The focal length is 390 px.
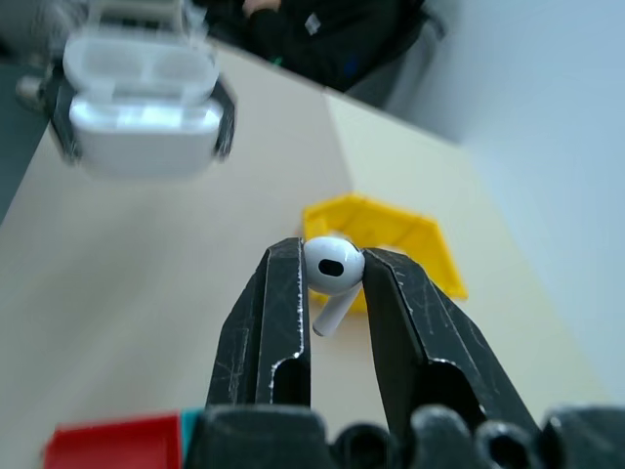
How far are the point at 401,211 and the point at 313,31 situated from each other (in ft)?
2.334

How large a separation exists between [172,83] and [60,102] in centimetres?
3.8

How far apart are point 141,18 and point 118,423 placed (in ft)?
0.723

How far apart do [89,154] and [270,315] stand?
0.104 m

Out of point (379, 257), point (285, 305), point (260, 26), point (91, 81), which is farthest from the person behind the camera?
point (260, 26)

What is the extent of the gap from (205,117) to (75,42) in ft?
0.152

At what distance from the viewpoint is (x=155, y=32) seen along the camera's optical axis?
0.171 metres

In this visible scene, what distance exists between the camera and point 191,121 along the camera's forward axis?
0.135 meters

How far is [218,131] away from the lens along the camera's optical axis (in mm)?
144

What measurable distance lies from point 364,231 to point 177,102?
0.349 metres

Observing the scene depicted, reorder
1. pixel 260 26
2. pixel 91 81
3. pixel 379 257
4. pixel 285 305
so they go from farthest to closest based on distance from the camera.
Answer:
pixel 260 26 → pixel 91 81 → pixel 379 257 → pixel 285 305

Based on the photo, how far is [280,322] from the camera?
6.2cm

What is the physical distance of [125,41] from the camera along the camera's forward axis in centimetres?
13.0

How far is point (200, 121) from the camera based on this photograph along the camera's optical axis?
136 millimetres

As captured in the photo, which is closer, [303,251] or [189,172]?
[303,251]

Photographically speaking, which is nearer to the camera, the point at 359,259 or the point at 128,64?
the point at 359,259

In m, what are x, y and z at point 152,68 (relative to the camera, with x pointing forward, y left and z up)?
(0.134, 0.054, 0.058)

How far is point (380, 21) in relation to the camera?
934 mm

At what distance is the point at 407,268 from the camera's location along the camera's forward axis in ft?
0.257

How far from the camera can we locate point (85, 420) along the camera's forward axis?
0.819 feet

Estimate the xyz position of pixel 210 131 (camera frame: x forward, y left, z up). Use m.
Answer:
(0.138, 0.035, 0.037)

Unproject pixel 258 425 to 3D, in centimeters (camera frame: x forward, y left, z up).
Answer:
(4.5, 0.6, -2.2)
